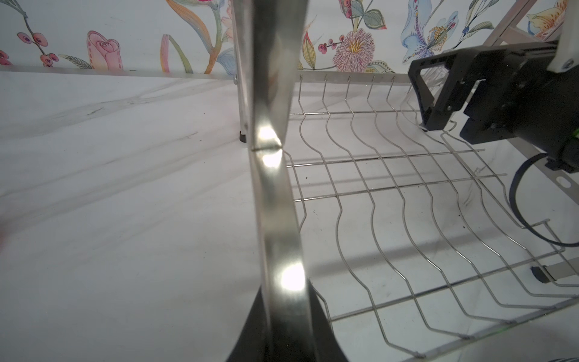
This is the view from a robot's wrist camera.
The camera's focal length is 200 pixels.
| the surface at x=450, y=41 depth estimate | 45.1 centimeters |
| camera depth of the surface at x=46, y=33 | 30.7 centimeters |
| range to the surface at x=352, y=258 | 20.9 centimeters |
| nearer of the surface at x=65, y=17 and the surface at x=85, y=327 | the surface at x=85, y=327 |
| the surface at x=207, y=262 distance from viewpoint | 19.0 centimeters |
